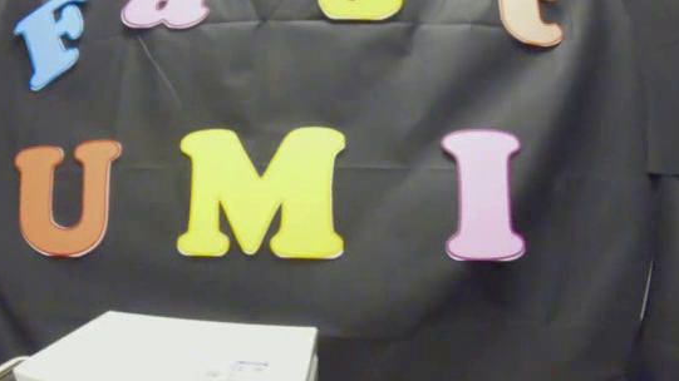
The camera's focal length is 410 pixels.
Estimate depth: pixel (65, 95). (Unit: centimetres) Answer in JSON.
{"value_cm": 81.8}

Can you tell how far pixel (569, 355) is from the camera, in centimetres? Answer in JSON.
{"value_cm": 79.2}

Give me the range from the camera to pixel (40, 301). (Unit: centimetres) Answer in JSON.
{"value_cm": 72.6}

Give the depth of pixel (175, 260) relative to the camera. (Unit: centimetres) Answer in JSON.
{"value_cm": 83.6}

